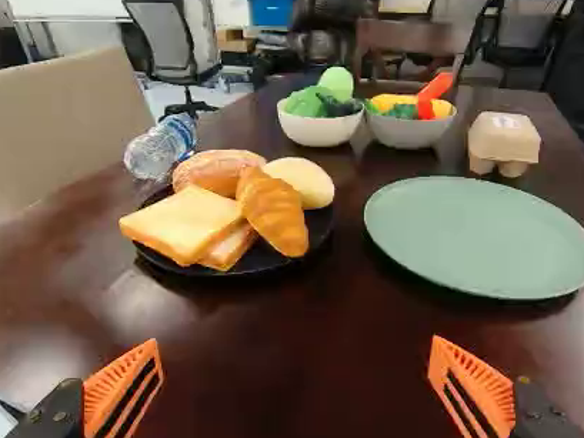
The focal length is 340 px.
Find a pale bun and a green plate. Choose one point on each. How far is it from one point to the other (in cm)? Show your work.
Pale bun: at (306, 180), depth: about 43.5 cm
Green plate: at (481, 234), depth: about 41.0 cm
Offset in the image plane: about 22.3 cm
Depth offset = 43.5 - 41.0 = 2.5 cm
Straight-line distance = sqrt(offset in the image plane^2 + depth offset^2) = sqrt(22.3^2 + 2.5^2) = 22.4 cm
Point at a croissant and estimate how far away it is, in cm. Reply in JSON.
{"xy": [276, 213], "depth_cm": 35.5}
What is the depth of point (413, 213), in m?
0.446
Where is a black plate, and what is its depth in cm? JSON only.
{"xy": [321, 231], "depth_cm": 41.5}
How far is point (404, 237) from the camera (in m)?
0.403
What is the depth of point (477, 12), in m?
2.517
